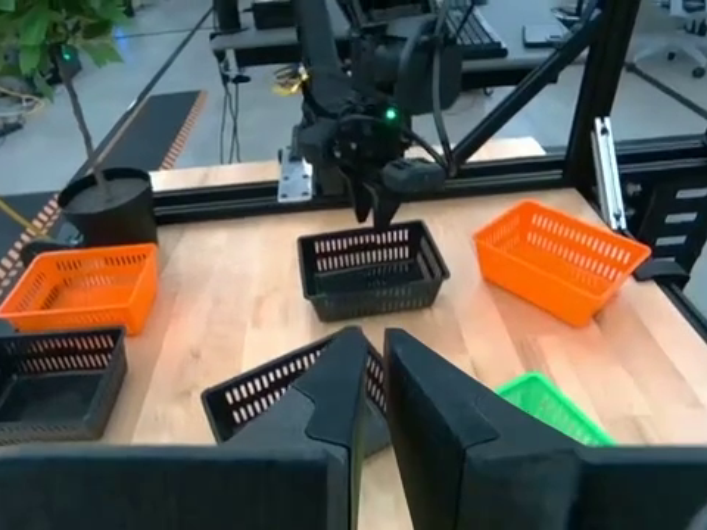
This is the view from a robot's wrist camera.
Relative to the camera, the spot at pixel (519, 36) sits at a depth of 1.065 m.
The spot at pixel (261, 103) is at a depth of 3.284 m.
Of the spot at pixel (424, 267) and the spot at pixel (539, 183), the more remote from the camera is the spot at pixel (539, 183).
